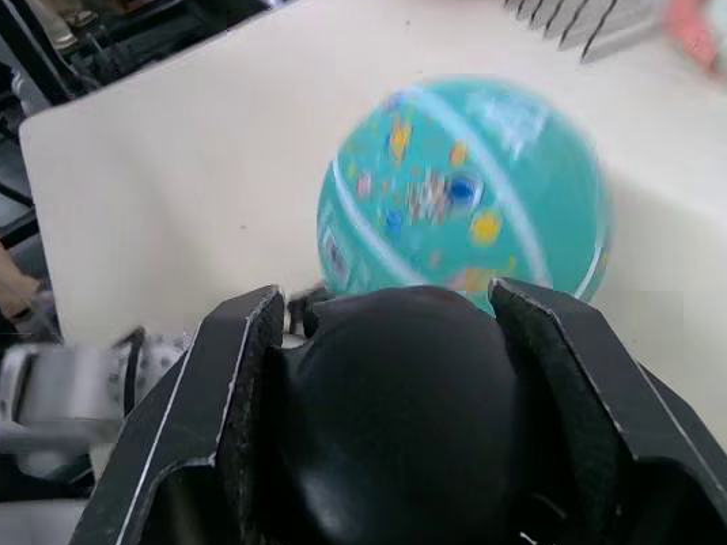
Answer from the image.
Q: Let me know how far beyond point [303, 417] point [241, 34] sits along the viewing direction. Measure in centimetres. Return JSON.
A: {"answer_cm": 65.7}
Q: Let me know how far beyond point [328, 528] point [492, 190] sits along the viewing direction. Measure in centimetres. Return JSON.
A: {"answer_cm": 18.6}
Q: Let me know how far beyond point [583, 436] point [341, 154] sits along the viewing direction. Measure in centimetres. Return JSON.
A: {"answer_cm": 23.9}
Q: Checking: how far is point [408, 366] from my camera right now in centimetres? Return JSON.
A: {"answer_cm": 7.2}
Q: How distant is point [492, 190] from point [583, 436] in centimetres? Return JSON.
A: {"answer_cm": 19.5}
